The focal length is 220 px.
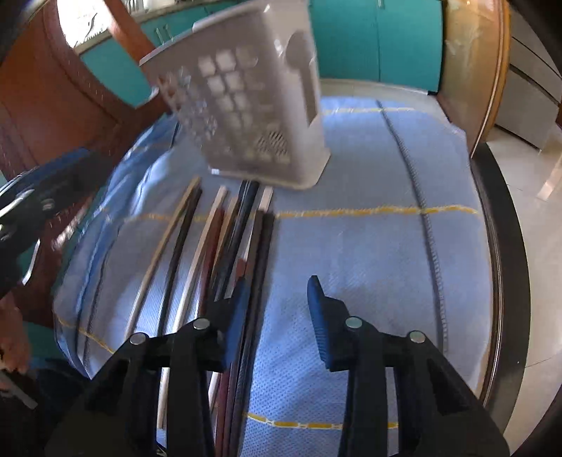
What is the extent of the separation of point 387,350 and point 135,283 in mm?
223

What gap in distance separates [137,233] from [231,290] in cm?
14.7

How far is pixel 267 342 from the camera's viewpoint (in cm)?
13.4

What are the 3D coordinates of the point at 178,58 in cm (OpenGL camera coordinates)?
(-7.1, 12.0, -10.6)

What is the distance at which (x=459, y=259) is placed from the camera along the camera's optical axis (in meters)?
0.123

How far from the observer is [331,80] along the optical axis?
3.972 ft

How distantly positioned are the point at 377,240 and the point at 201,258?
14.9 cm

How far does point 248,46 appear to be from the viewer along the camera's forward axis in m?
0.092

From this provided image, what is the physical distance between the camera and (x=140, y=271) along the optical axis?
19.0 centimetres

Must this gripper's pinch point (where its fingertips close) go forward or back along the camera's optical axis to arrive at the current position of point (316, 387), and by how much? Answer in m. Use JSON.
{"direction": "back", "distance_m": 0.021}

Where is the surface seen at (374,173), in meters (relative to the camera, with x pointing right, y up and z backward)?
(0.091, 0.052, -0.187)

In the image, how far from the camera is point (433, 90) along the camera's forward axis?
37.32 inches

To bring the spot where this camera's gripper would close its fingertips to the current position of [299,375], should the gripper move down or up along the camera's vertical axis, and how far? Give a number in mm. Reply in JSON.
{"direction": "down", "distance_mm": 58}

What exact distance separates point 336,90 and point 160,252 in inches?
54.26

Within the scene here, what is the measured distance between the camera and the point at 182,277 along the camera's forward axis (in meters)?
0.178

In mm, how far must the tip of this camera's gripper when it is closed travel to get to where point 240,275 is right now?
46

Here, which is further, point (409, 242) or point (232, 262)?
point (232, 262)

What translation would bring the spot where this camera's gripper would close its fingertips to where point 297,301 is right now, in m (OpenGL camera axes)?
(0.012, -0.014, -0.016)

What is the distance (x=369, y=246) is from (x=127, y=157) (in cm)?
35.4

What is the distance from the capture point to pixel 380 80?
107.4 centimetres

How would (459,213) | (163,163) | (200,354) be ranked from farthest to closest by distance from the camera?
(163,163)
(459,213)
(200,354)

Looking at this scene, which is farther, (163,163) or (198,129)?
(163,163)

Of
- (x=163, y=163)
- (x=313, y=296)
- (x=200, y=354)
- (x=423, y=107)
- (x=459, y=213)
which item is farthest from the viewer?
(x=423, y=107)

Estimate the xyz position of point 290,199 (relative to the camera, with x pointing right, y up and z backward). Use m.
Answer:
(0.011, 0.026, -0.196)

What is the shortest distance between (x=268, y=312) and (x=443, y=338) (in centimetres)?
12.6

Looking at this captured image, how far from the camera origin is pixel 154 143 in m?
0.301

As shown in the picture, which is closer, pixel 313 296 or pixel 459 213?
pixel 313 296
